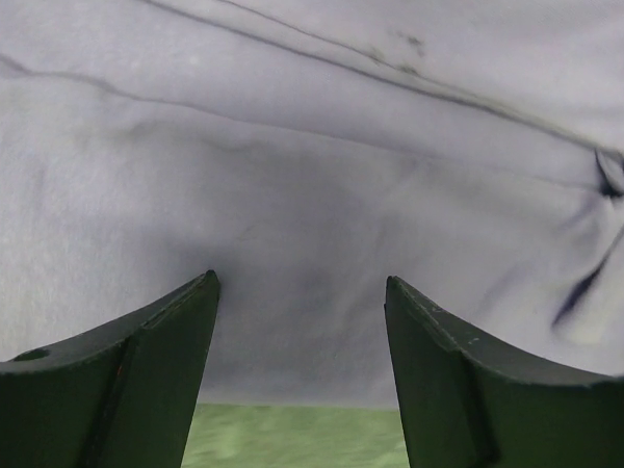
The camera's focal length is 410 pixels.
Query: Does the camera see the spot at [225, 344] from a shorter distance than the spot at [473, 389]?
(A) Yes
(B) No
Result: (B) No
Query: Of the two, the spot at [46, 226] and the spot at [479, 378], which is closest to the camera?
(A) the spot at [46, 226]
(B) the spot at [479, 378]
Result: (B) the spot at [479, 378]
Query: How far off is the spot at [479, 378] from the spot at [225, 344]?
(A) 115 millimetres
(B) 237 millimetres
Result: (A) 115 millimetres
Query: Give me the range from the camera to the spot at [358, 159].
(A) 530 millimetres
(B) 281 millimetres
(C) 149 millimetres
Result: (C) 149 millimetres
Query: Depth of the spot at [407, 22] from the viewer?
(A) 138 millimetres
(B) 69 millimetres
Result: (A) 138 millimetres
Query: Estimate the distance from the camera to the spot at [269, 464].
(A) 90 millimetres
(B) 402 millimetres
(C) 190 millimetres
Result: (C) 190 millimetres
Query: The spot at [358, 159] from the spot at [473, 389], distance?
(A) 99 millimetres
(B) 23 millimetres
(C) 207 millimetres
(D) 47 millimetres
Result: (A) 99 millimetres
